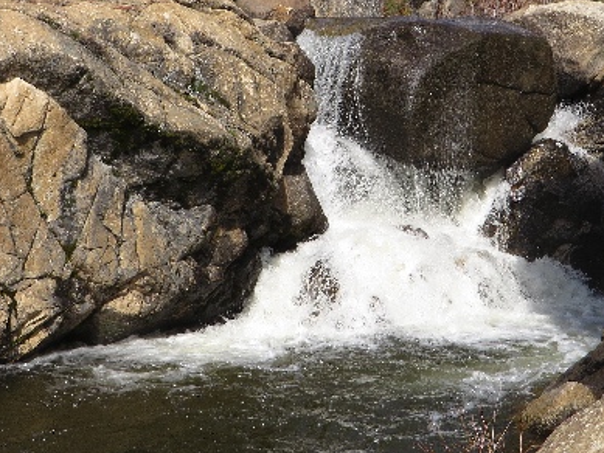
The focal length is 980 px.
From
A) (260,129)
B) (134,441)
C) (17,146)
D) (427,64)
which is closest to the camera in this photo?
(134,441)

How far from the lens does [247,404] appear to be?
13166 millimetres

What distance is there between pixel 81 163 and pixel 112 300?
2210mm

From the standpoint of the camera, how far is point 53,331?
15226 millimetres

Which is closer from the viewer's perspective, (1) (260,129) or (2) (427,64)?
(1) (260,129)

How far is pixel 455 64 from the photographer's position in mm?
21367

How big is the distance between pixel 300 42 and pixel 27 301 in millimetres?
11234

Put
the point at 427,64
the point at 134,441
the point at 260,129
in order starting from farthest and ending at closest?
the point at 427,64, the point at 260,129, the point at 134,441

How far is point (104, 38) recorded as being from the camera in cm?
1630

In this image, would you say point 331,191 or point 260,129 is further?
point 331,191

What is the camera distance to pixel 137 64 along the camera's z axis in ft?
53.7

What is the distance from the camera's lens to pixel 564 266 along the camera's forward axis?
66.3 ft

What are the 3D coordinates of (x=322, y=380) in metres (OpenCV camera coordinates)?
(0.31, 2.21, 14.27)

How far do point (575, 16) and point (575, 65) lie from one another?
82.4 inches

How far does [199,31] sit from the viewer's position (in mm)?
17383

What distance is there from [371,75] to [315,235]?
427 centimetres

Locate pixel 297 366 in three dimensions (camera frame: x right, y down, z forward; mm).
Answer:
(-47, 2112, 15067)

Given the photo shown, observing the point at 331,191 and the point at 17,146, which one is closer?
the point at 17,146

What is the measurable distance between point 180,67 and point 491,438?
9.01m

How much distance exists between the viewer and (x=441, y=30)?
21.9 m

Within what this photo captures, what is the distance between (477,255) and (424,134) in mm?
3483

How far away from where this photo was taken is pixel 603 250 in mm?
20395

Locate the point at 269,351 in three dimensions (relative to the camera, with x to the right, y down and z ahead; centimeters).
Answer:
(-50, 200, 1610)
